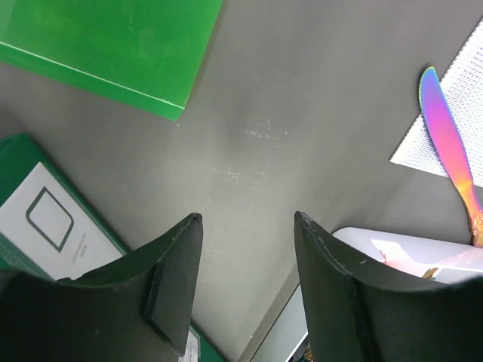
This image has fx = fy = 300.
Question: Check whether the iridescent knife at 438,118 sits less than 10 in away from the jaw tips.
Answer: Yes.

